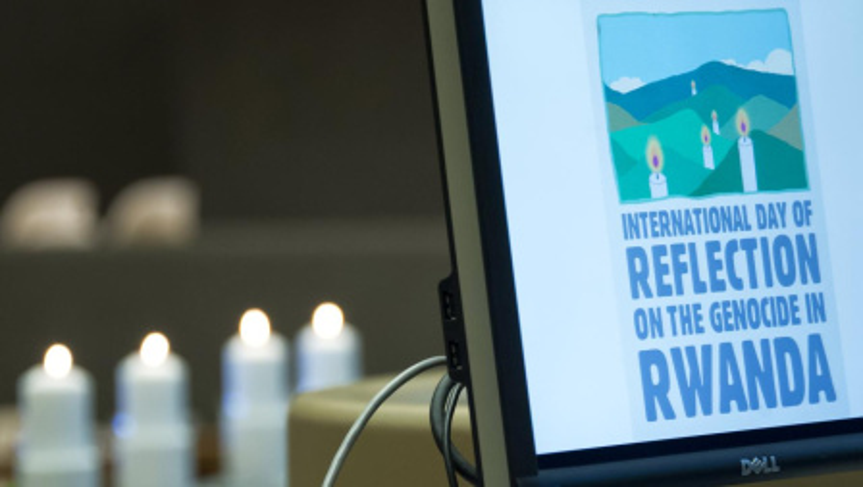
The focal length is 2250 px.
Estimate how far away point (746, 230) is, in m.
1.267
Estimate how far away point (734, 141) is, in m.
1.275
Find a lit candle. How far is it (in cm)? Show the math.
Position in the image: (328, 351)
Opposite edges: (322, 387), (334, 305)
Size in the image = sqrt((334 - 322)^2 + (387 - 305)^2) = 83 px
True size ≈ 9.0 cm
Depth = focal length * true size / size in the image = 2250 * 9.0 / 83 = 244.0 cm
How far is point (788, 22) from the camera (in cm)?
131.2
